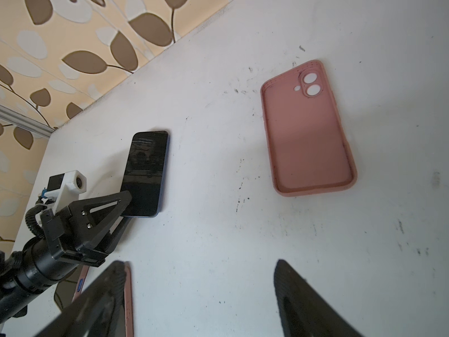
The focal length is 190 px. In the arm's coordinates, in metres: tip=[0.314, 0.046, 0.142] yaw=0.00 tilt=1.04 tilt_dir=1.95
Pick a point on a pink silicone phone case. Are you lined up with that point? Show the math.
Pink silicone phone case: at (312, 162)
Where the gripper would land if lowered straight down: (264, 267)
Offset right in the picture ≈ 0.067 m
Offset up in the picture ≈ 0.092 m
Picture right, in the arm's axes = (cos(yaw), sin(yaw)) = (cos(0.00), sin(0.00)) = (1.000, 0.000)
Picture up, in the arm's axes = (-sin(yaw), cos(yaw)) = (0.000, 1.000)
Move = offset right · picture right + offset up · picture up = 0.067 · (1.000, 0.000) + 0.092 · (0.000, 1.000) = (0.067, 0.092) m
Target = tip + move = (0.314, 0.046) + (0.067, 0.092) = (0.381, 0.138) m
Length of the move = √(0.067² + 0.092²) = 0.114 m
Lined up (within 0.02 m)? 0.114 ≥ 0.02, so no
